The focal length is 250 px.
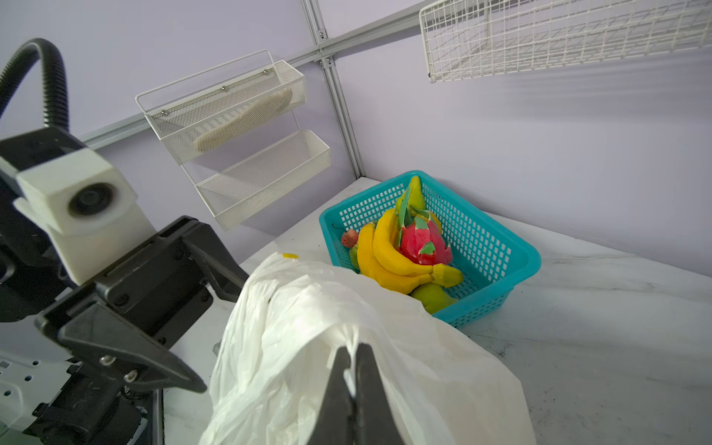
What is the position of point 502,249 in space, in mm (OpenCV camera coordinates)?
(227, 49, 375)

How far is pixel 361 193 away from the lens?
0.59m

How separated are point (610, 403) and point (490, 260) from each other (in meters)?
0.19

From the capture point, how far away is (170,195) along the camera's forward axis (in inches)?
24.08

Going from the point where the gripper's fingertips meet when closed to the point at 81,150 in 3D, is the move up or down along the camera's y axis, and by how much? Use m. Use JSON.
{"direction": "up", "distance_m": 0.082}

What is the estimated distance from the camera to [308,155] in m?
0.76

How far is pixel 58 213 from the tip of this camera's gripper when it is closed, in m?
0.15

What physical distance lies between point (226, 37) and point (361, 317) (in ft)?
2.41

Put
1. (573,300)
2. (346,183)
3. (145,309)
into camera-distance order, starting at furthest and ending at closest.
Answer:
(346,183) > (573,300) > (145,309)

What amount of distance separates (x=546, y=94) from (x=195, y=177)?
2.445 ft

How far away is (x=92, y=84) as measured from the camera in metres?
0.49

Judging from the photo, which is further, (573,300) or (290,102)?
(290,102)

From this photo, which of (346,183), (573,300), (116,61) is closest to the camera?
(573,300)

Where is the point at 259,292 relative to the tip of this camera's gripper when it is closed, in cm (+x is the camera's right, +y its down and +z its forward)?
(-4.5, -1.4, 3.0)

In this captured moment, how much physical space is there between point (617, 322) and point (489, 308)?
0.15 meters

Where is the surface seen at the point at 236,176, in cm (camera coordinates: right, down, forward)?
(-30.8, -9.7, 66.7)

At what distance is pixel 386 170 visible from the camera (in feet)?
2.69

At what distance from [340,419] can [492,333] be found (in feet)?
1.28

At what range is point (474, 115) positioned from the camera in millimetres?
502

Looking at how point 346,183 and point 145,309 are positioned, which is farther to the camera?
point 346,183

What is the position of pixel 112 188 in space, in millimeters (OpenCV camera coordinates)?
(-135, -14, 140)

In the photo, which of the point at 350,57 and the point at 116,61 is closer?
the point at 116,61

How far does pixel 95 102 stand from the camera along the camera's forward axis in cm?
49.8

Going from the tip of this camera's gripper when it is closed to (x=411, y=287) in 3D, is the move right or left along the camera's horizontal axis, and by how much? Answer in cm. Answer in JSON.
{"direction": "right", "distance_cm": 9.1}

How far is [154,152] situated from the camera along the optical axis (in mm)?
572

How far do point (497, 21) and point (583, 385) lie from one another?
468mm

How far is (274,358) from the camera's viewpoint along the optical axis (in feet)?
0.33
